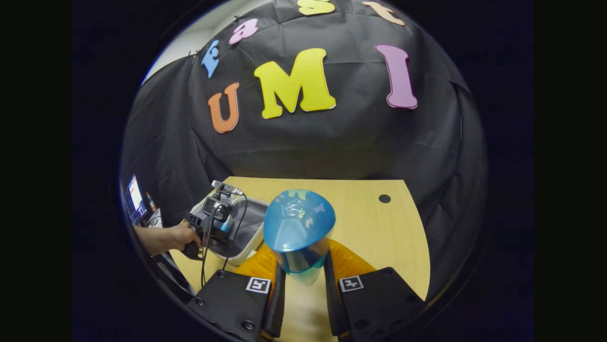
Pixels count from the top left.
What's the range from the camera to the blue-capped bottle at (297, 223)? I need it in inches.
Roughly 2.9 in.

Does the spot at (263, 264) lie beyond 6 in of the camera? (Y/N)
N.

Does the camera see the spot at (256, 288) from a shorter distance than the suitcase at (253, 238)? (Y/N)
Y.

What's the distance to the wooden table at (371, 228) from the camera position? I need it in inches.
Roughly 18.6 in.

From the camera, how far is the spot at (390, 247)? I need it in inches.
Roughly 15.0 in.

